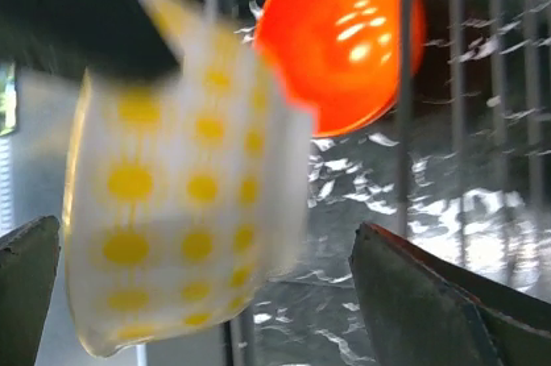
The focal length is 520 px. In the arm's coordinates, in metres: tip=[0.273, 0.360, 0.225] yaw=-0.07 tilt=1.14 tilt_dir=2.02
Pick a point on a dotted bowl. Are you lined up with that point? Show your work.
Dotted bowl: pixel (177, 187)
Spot straight below the gripper: (476, 207)
Gap right in the image: about 0.021 m, after correcting for the viewing angle (in raw pixels, the point is left of the landing spot)
Gap up in the image: about 0.013 m
Image right, in the arm's axes = (cos(yaw), sin(yaw)) = (cos(-0.07), sin(-0.07)) = (0.998, -0.070)
Image up, in the arm's axes = (-sin(yaw), cos(yaw)) = (0.070, 0.998)
Move = gap right * image right + gap up * image up = 0.021 * (0.998, -0.070) + 0.013 * (0.070, 0.998) = (0.022, 0.012) m
Target = tip + move = (0.273, 0.360) + (0.022, 0.012) = (0.295, 0.372) m
Distance to move = sqrt(0.022^2 + 0.012^2) = 0.025 m
Lined up (within 0.02 m)? 0.025 >= 0.02, so no
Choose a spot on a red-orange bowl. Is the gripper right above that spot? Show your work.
Red-orange bowl: pixel (340, 36)
Spot straight below the gripper: (476, 207)
Gap right in the image: about -0.071 m
Gap up in the image: about 0.109 m
Image right, in the arm's axes = (cos(yaw), sin(yaw)) = (cos(-0.07), sin(-0.07)) = (0.998, -0.070)
Image up, in the arm's axes = (-sin(yaw), cos(yaw)) = (0.070, 0.998)
Move = gap right * image right + gap up * image up = -0.071 * (0.998, -0.070) + 0.109 * (0.070, 0.998) = (-0.063, 0.114) m
Target = tip + move = (0.273, 0.360) + (-0.063, 0.114) = (0.210, 0.474) m
Distance to move = sqrt((-0.063)^2 + 0.114^2) = 0.130 m
Lined up (within 0.02 m)? 0.130 >= 0.02, so no
